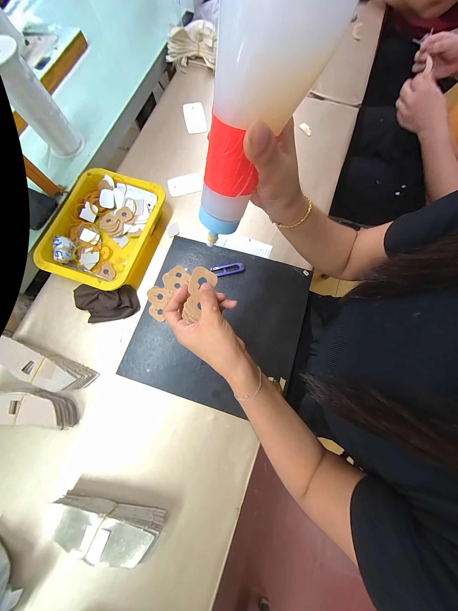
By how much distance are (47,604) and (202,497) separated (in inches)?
10.56

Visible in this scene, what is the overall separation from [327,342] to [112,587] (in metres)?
0.51

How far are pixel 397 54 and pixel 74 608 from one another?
5.143 feet

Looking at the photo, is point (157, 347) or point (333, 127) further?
point (333, 127)

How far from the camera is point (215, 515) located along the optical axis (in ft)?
1.06

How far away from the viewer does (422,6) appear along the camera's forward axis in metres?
0.56

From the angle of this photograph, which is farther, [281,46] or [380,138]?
[380,138]

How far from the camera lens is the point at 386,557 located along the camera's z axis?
0.15m

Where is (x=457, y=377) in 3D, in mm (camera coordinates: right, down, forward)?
(164, 51, 140)

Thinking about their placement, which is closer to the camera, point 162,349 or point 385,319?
point 385,319

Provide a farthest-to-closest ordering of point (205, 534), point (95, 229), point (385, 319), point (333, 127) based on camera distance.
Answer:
point (333, 127), point (95, 229), point (205, 534), point (385, 319)

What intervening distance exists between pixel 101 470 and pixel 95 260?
0.40 meters

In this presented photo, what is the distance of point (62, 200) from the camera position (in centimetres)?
43.1

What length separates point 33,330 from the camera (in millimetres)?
394

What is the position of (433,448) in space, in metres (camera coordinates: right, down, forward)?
(0.139, 0.097, 0.133)

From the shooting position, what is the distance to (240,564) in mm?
933

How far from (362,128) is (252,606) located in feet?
6.38

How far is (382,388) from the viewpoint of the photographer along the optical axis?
0.18m

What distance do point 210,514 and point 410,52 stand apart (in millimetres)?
1376

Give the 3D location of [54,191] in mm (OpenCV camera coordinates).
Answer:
(-369, -241, 414)

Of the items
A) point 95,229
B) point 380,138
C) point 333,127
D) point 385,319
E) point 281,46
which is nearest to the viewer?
point 281,46

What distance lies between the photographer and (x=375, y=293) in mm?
229

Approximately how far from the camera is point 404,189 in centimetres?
54.8
